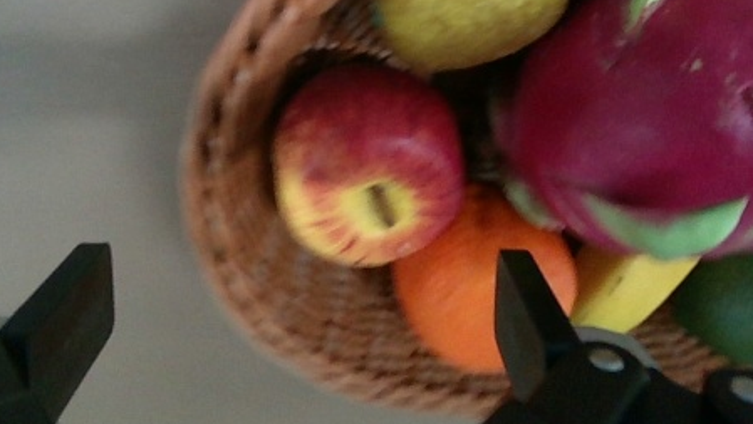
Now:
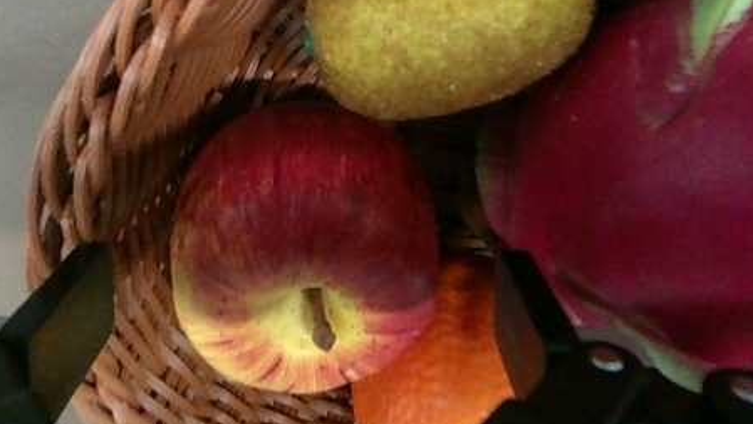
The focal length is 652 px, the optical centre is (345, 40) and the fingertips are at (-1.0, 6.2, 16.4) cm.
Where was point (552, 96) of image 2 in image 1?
[542, 53]
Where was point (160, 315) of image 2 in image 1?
[263, 216]
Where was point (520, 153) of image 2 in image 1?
[520, 93]
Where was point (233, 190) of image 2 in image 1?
[328, 117]
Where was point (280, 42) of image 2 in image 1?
[343, 22]
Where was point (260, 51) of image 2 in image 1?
[328, 28]
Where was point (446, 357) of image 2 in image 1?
[468, 242]
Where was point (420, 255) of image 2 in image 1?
[451, 163]
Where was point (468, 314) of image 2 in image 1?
[484, 214]
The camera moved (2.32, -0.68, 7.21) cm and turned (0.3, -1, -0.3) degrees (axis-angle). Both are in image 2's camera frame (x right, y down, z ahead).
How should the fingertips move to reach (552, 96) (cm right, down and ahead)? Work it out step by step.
Same point in image 1: (542, 53)
Lens distortion: small
Corrected for the turn = (542, 53) rotated by (-0.3, 1, 0.3) degrees = (554, 58)
Disparity in y = 58 - 96 = -38 px
Pixels from centre = 58 - 40 = 18 px
Depth = (focal length × move down - pixels from centre × move ahead) / disparity = (652 × (-0.68) - 18 × 7.21) / (-38) = (-443.36 - 129.78) / (-38) = -573.14 / (-38) = 15.1 cm
Right of the camera = (x - centre x) × depth / focal length = (552 - 345) × 15.1 / 652 = 4.8 cm
Down from the camera = (y - centre y) × depth / focal length = (96 - 40) × 15.1 / 652 = 1.3 cm
From the fingertips = (right, down, depth) - fingertips = (4.8, 1.3, 15.1) - (-1.0, 6.2, 16.4) = (5.8, -4.9, -1.3) cm
Would the fingertips close on that exact spot? no
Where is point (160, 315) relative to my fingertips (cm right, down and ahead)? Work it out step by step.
Same point in image 1: (263, 216)
Lens distortion: small
Corrected for the turn = (263, 216) rotated by (-0.3, 1, 0.3) degrees = (273, 219)
Disparity in x = 273 - 160 = 113 px
Pixels from centre = 273 - 345 = -72 px
Depth = (focal length × move right - pixels from centre × move ahead) / disparity = (652 × 2.32 - (-72) × 7.21) / 113 = (1512.64 - (-519.12)) / 113 = 2031.76 / 113 = 18.0 cm
Right of the camera = (x - centre x) × depth / focal length = (160 - 345) × 18.0 / 652 = -5.1 cm
Down from the camera = (y - centre y) × depth / focal length = (315 - 40) × 18.0 / 652 = 7.6 cm
From the fingertips = (right, down, depth) - fingertips = (-5.1, 7.6, 18.0) - (-1.0, 6.2, 16.4) = (-4.1, 1.4, 1.6) cm
Would the fingertips close on that exact spot? maybe
